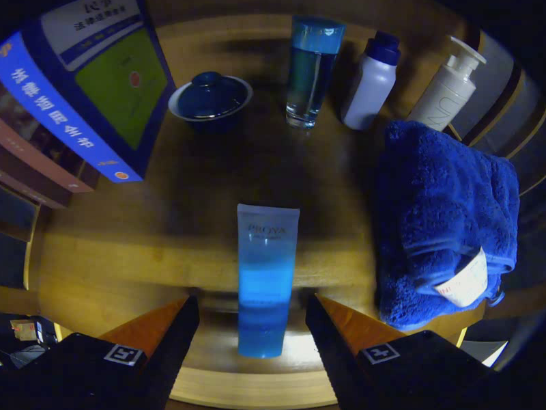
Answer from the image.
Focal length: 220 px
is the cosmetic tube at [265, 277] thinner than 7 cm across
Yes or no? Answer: Yes.
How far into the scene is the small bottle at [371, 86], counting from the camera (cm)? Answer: Roughly 13.9 cm.
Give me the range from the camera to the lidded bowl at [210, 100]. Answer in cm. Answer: Roughly 16.1 cm.
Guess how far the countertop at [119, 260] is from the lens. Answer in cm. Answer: Roughly 16.9 cm.
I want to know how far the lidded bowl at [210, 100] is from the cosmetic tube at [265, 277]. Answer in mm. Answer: Roughly 164 mm.
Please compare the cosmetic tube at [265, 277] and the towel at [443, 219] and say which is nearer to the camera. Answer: The towel.
